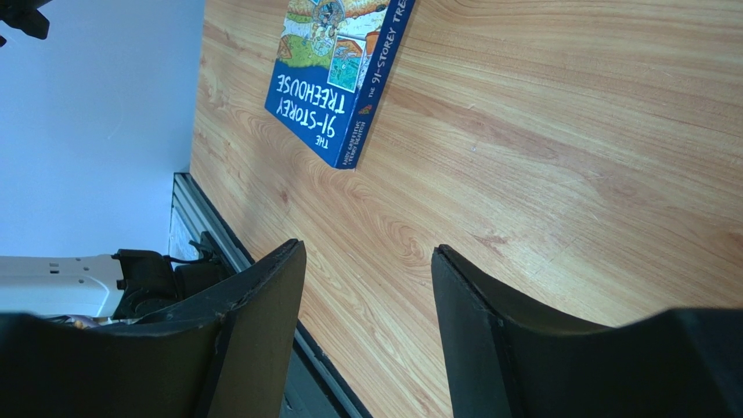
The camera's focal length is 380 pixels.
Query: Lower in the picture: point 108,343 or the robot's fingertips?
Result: point 108,343
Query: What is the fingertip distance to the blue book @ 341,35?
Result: 21.2 cm
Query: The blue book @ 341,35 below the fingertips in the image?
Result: no
